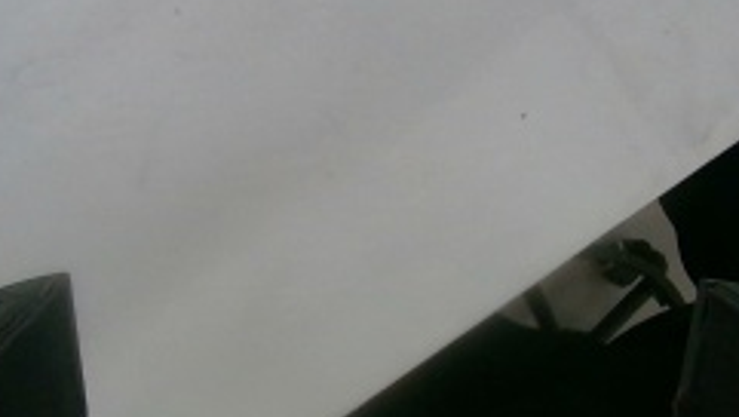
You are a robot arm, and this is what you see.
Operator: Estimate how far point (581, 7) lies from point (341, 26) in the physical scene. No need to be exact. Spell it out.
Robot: eighty-three millimetres
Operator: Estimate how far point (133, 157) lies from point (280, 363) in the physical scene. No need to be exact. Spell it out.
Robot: ninety-one millimetres
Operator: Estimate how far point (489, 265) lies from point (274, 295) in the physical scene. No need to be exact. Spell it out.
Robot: eighty millimetres
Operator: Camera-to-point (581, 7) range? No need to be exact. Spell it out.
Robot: two hundred forty-one millimetres
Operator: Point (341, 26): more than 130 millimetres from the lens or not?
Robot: yep
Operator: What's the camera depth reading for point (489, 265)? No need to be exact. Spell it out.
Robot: two hundred forty-nine millimetres
